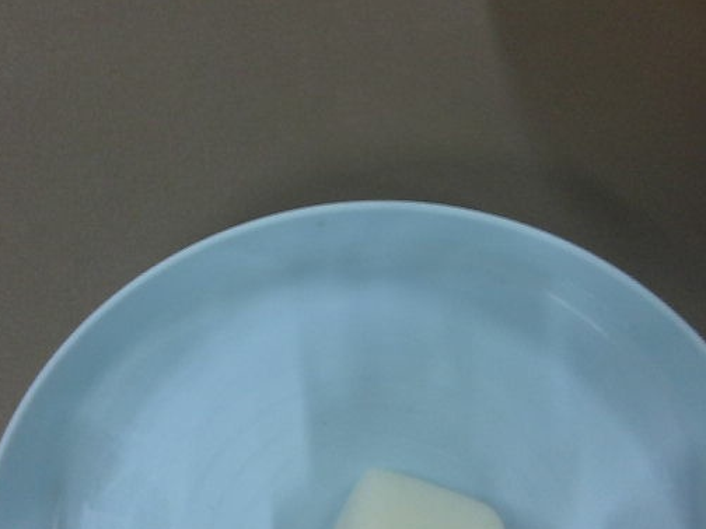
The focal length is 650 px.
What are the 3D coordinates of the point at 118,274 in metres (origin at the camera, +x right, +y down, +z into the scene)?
(-0.058, 0.003, 0.160)

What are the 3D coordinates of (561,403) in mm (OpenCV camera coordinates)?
(50, 34, 156)

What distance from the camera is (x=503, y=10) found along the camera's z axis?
0.157m

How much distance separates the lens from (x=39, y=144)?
0.524ft

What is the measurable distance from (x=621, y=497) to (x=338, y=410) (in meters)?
0.071

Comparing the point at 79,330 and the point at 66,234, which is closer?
the point at 79,330

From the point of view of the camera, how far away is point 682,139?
158 mm

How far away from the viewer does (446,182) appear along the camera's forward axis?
0.522 ft

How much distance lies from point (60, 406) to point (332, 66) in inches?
4.00

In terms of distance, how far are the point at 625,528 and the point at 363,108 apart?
0.393 feet

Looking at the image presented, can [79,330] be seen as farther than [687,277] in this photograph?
No

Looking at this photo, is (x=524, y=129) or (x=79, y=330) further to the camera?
(x=524, y=129)

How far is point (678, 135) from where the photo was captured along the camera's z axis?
0.517 ft

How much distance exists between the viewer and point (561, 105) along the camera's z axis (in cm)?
15.8

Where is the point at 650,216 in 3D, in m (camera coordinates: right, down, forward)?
(0.072, -0.012, 0.158)

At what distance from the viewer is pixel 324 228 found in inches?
5.63

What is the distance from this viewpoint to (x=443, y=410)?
158mm

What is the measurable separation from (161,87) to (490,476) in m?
0.124

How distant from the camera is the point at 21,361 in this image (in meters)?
0.161

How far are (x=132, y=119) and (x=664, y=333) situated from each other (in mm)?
133

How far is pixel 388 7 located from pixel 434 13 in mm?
11
